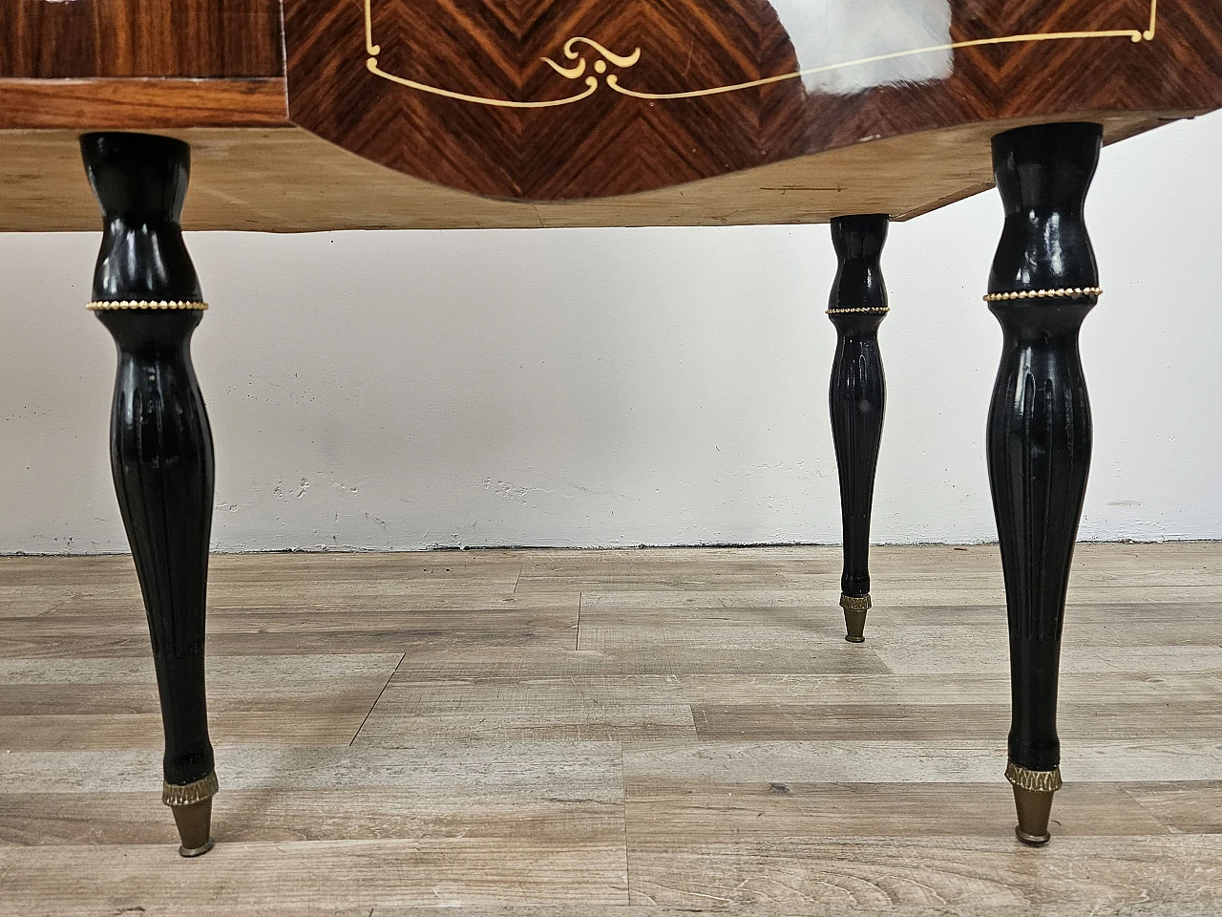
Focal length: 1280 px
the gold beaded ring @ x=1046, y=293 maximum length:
5.5 cm.
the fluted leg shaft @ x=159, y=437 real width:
4.7 cm.
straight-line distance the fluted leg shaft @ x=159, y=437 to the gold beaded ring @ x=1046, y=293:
42.6 cm.
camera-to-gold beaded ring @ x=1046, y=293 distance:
60.5 cm.
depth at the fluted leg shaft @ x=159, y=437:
60.9 cm.
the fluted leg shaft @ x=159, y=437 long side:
34.3 cm.
